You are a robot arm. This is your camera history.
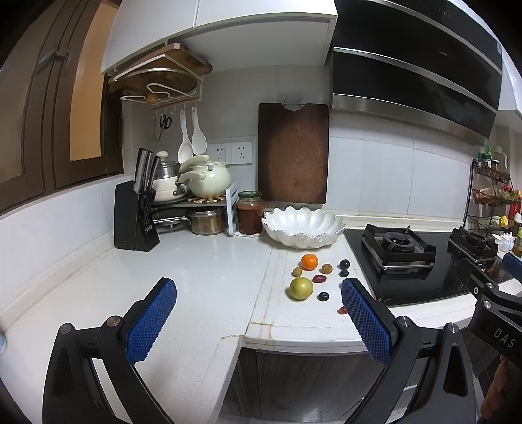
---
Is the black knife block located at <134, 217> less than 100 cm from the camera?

yep

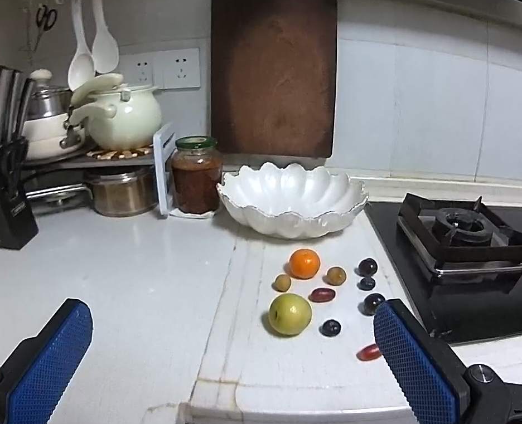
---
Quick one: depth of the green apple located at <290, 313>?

36.8 cm

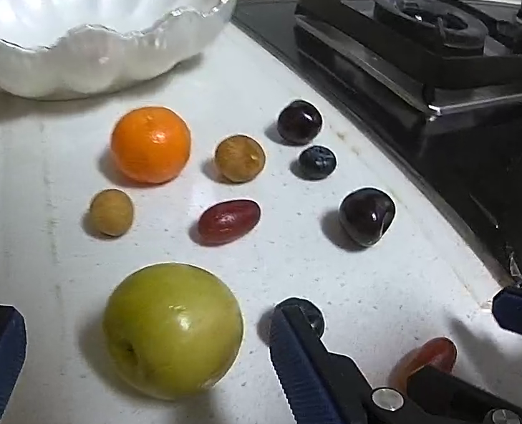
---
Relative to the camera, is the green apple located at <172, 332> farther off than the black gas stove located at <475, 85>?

nope

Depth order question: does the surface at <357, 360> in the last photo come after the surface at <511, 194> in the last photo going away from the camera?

nope

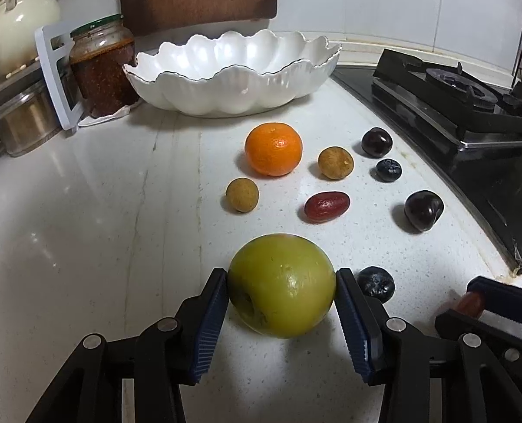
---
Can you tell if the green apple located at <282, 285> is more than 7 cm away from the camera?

yep

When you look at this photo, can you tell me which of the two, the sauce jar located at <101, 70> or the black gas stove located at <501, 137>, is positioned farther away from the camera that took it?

the sauce jar

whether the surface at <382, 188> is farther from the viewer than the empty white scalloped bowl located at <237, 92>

nope

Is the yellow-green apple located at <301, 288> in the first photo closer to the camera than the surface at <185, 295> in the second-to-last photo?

nope

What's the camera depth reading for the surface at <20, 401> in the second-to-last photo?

14.0 cm

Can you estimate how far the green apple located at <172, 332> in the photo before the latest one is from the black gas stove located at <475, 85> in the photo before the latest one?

30.7 cm

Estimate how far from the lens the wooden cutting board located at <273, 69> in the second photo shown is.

67.9 cm

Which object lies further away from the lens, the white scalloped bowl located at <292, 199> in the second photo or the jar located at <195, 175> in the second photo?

the white scalloped bowl

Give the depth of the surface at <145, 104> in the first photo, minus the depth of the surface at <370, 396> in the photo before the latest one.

59.1 cm

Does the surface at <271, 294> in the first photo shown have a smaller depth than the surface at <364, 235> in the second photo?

yep

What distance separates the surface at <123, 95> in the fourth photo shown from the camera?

32.0 cm

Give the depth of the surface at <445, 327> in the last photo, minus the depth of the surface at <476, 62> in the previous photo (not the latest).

-20.6 cm

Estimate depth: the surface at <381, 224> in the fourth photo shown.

17.0 cm

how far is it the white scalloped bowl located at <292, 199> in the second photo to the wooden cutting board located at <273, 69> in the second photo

28.2 cm

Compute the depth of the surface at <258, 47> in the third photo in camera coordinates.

39.6 cm

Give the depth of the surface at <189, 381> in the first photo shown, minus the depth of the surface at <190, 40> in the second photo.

-47.5 cm

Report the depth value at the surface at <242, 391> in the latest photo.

10.5 cm

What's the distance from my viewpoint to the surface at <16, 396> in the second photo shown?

5.8 cm

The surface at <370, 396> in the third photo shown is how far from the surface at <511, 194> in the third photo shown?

23.2 cm

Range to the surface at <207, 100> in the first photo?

72.0 cm

